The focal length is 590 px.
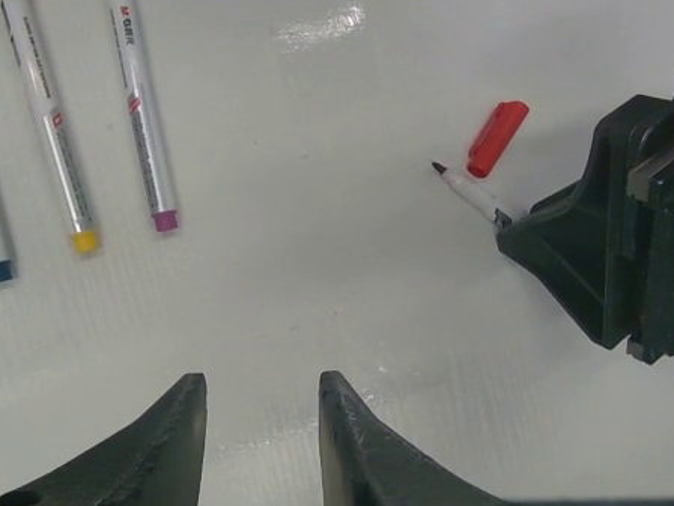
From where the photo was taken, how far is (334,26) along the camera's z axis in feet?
0.89

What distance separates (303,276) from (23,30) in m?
0.15

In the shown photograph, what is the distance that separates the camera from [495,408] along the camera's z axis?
30.0 cm

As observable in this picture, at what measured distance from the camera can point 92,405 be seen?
0.750ft

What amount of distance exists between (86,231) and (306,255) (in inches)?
3.70

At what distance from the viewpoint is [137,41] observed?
0.765ft

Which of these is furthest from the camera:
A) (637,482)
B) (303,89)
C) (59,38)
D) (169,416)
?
(637,482)

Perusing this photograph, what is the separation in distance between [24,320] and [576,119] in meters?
0.28

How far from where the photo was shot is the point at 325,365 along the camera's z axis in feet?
0.87

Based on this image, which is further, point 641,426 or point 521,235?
point 641,426

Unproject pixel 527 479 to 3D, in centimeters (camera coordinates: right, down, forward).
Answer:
(10.0, 11.9, 30.7)

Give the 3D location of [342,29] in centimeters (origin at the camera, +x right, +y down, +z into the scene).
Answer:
(0.2, -10.1, 27.2)

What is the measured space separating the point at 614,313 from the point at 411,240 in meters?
0.09

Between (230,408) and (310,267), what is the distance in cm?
7.2

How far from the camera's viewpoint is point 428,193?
0.943ft

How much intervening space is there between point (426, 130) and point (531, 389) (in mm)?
144

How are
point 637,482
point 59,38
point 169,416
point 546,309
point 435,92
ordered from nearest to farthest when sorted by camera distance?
point 169,416 → point 59,38 → point 435,92 → point 546,309 → point 637,482

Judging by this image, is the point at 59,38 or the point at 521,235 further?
the point at 521,235

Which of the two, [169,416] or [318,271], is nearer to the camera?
[169,416]

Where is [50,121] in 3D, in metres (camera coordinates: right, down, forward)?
(-0.110, -0.050, 0.219)

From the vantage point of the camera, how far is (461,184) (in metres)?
0.29

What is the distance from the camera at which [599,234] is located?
237 millimetres

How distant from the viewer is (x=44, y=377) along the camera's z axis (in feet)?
0.73
